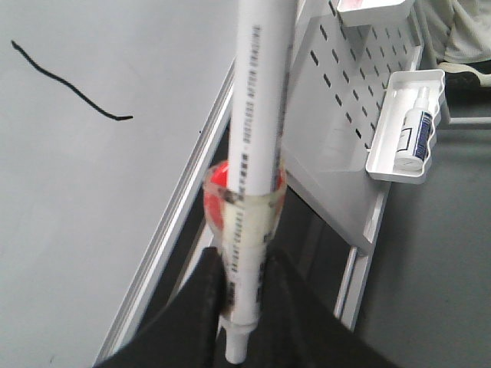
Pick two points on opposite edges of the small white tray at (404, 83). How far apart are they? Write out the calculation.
Physical size ~ 8.8 cm
Opposite edges: (379, 118), (435, 130)
Size in the image = sqrt((435 - 379)**2 + (130 - 118)**2) = 57 px
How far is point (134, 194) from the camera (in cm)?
26.0
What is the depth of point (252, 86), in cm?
9.3
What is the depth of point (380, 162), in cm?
59.5
